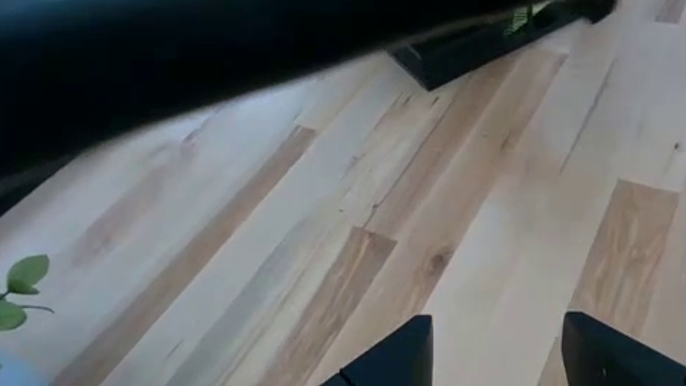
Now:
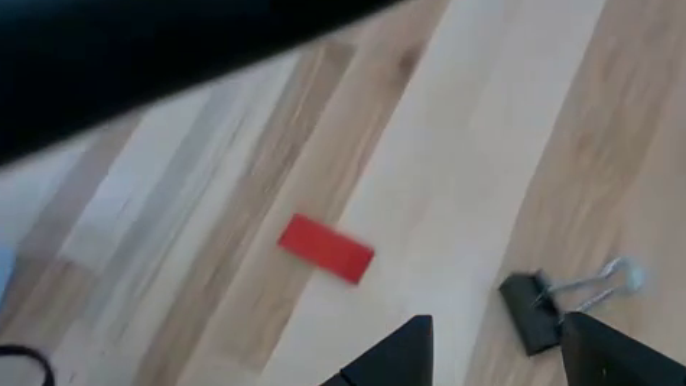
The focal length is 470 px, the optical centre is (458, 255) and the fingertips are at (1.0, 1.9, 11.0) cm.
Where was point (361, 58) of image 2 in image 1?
[400, 252]
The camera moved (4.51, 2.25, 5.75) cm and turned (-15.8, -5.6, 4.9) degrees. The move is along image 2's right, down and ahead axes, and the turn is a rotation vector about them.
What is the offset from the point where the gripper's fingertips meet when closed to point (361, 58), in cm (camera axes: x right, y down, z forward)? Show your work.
Same point in image 1: (400, 252)
Lens distortion: small
Without the rotation = (400, 252) rotated by (15.8, 5.6, -4.9) degrees = (439, 123)
Shift in x = 439 - 361 = 78 px
Pixels from centre = 439 - 458 = -19 px
Depth = (focal length * move right - pixels from centre * move ahead) / shift = (470 * 4.51 - (-19) * 5.75) / 78 = (2119.7 - (-109.25)) / 78 = 2228.95 / 78 = 28.6 cm
Right of the camera = (x - centre x) * depth / focal length = (361 - 458) * 28.6 / 470 = -5.9 cm
Down from the camera = (y - centre y) * depth / focal length = (58 - 255) * 28.6 / 470 = -12.0 cm
Offset = (right, down, depth) - fingertips = (-5.9, -12.0, 28.6) - (1.0, 1.9, 11.0) = (-6.9, -13.9, 17.6) cm
If I closed now, would that point be between the fingertips? no
